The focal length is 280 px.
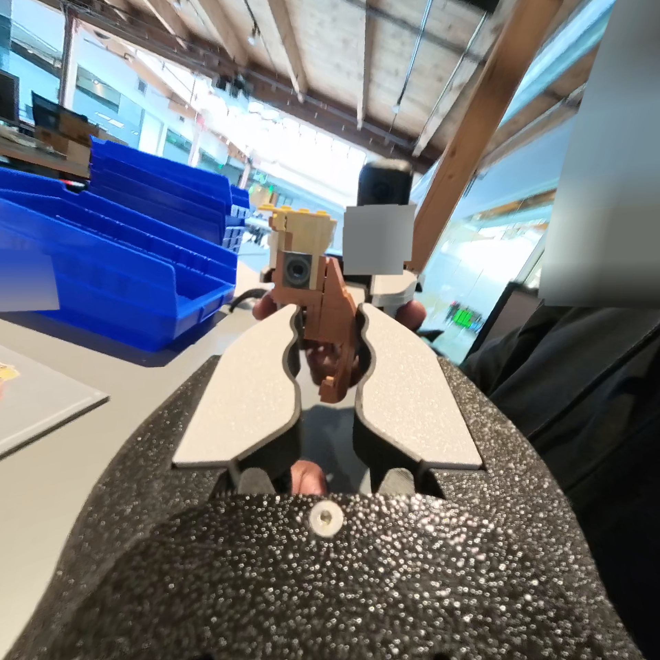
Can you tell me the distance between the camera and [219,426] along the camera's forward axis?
0.069 meters

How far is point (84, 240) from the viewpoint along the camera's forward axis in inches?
9.86

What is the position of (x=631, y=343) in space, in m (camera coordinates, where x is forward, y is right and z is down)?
(0.219, 0.239, 0.010)

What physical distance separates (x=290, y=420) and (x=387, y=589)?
1.51 inches

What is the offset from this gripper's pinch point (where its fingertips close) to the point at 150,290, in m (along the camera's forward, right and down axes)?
(0.127, -0.174, -0.028)

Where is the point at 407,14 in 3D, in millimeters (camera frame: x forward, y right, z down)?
(2956, 824, -3367)

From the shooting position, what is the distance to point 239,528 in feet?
0.156

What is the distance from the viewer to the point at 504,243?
3.892 metres

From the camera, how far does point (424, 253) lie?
1632mm

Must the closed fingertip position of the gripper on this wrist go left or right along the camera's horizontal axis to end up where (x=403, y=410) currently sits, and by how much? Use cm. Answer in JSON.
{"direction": "right", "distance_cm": 2.0}

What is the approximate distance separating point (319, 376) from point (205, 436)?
0.153m

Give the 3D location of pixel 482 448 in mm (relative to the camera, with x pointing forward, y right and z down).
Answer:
(65, 36, 28)

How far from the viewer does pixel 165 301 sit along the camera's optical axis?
274 mm

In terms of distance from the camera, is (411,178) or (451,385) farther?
(411,178)

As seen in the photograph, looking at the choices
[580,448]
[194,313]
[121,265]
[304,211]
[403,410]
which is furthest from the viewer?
[194,313]

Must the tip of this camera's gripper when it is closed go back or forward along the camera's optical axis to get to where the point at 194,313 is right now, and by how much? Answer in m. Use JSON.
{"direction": "forward", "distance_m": 0.180}

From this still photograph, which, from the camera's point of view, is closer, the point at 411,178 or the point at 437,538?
the point at 437,538

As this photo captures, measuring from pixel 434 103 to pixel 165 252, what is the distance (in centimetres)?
531.0

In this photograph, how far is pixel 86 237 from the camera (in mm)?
249

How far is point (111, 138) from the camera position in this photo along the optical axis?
2.112 metres

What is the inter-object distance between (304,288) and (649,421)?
225mm

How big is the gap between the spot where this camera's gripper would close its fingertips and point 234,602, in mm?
115

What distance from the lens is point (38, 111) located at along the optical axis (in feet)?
6.580

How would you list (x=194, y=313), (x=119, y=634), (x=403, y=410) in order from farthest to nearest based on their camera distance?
(x=194, y=313) > (x=403, y=410) > (x=119, y=634)

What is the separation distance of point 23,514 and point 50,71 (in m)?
7.644

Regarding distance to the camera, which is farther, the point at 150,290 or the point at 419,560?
the point at 150,290

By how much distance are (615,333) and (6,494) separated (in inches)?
16.93
